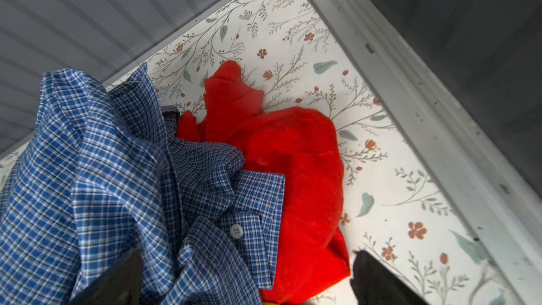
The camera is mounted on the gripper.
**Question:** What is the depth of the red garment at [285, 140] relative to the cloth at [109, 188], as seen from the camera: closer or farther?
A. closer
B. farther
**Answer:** B.

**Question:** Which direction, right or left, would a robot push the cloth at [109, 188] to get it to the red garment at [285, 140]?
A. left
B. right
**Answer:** B.

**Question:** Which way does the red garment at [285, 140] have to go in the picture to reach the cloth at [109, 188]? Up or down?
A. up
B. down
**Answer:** B.

